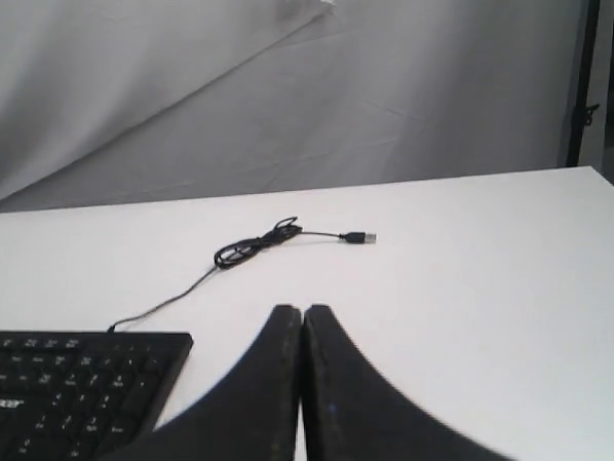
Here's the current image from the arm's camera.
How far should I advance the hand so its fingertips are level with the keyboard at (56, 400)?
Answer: 20.0 centimeters.
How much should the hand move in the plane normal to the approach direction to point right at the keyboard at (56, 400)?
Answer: Left 16.9 centimeters, down 17.1 centimeters.
